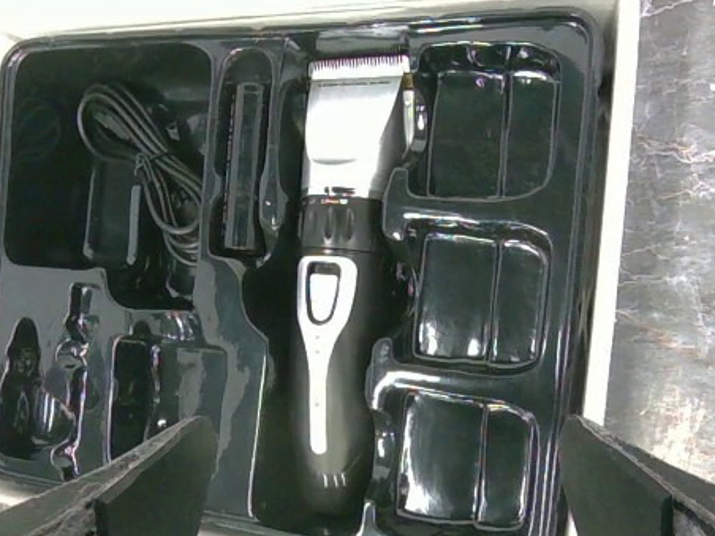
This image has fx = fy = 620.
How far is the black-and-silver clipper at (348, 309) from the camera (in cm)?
24.2
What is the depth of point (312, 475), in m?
0.245
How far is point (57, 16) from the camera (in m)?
0.256
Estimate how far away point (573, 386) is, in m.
0.203
